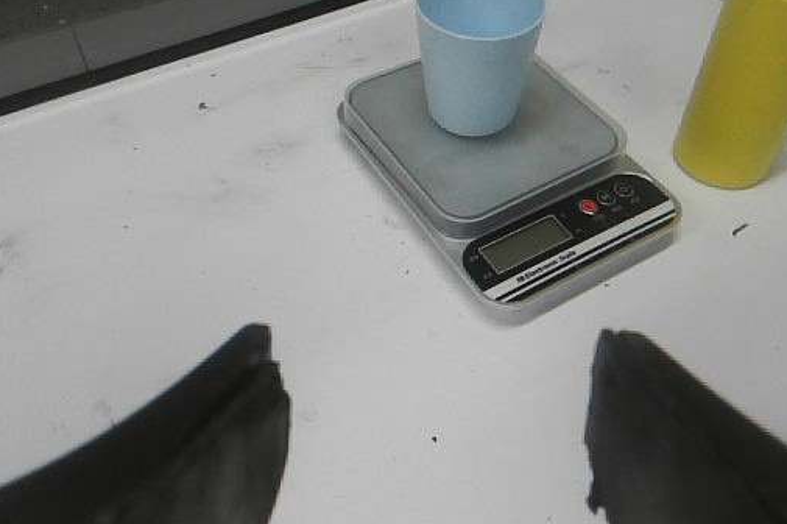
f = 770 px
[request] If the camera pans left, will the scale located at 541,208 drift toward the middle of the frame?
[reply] no
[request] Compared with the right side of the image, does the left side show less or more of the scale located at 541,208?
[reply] less
